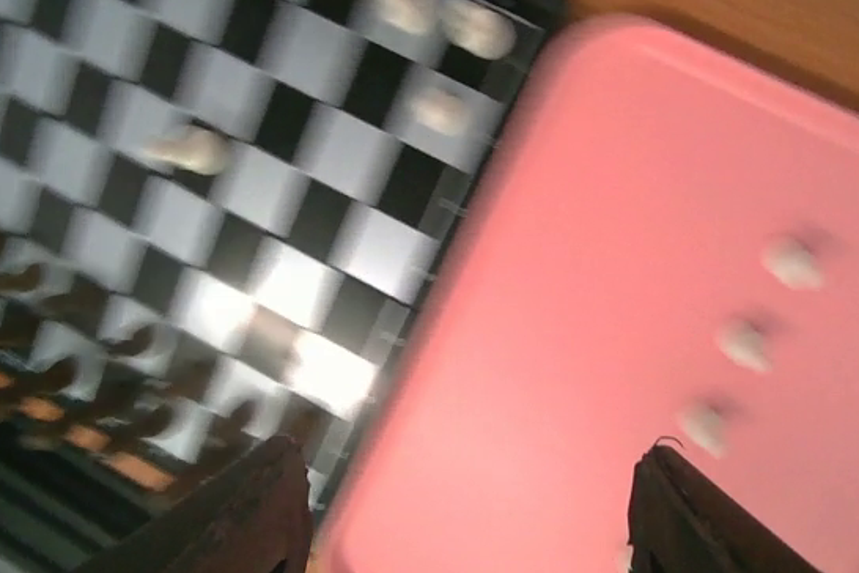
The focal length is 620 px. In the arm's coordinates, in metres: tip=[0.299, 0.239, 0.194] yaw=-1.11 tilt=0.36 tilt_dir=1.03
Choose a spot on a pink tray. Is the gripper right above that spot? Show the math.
Pink tray: pixel (658, 159)
Going straight down, the gripper lands at: (558, 275)
Gap right in the image: about 0.040 m
Gap up in the image: about 0.051 m
Image right, in the arm's axes = (cos(yaw), sin(yaw)) = (cos(-1.11), sin(-1.11)) = (0.445, -0.896)
Image up, in the arm's axes = (-sin(yaw), cos(yaw)) = (0.896, 0.445)
Move = gap right * image right + gap up * image up = 0.040 * (0.445, -0.896) + 0.051 * (0.896, 0.445) = (0.063, -0.013) m
Goal = tip + move = (0.299, 0.239) + (0.063, -0.013) = (0.362, 0.226) m
Length of the move = sqrt(0.063^2 + (-0.013)^2) = 0.064 m
Lined up (within 0.02 m)? 0.064 >= 0.02, so no
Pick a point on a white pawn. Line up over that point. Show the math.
White pawn: pixel (200, 151)
Going straight down, the gripper lands at: (558, 275)
Gap right in the image: about -0.160 m
Gap up in the image: about 0.053 m
Image right, in the arm's axes = (cos(yaw), sin(yaw)) = (cos(-1.11), sin(-1.11)) = (0.445, -0.896)
Image up, in the arm's axes = (-sin(yaw), cos(yaw)) = (0.896, 0.445)
Move = gap right * image right + gap up * image up = -0.160 * (0.445, -0.896) + 0.053 * (0.896, 0.445) = (-0.024, 0.167) m
Goal = tip + move = (0.299, 0.239) + (-0.024, 0.167) = (0.275, 0.406) m
Length of the move = sqrt((-0.024)^2 + 0.167^2) = 0.169 m
Already lined up (within 0.02 m)? 0.169 >= 0.02, so no
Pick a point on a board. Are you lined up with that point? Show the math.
Board: pixel (129, 21)
Going straight down, the gripper lands at: (558, 275)
Gap right in the image: about -0.193 m
Gap up in the image: about 0.111 m
Image right, in the arm's axes = (cos(yaw), sin(yaw)) = (cos(-1.11), sin(-1.11)) = (0.445, -0.896)
Image up, in the arm's axes = (-sin(yaw), cos(yaw)) = (0.896, 0.445)
Move = gap right * image right + gap up * image up = -0.193 * (0.445, -0.896) + 0.111 * (0.896, 0.445) = (0.014, 0.222) m
Goal = tip + move = (0.299, 0.239) + (0.014, 0.222) = (0.313, 0.461) m
Length of the move = sqrt(0.014^2 + 0.222^2) = 0.222 m
Lined up (within 0.02 m)? 0.222 >= 0.02, so no
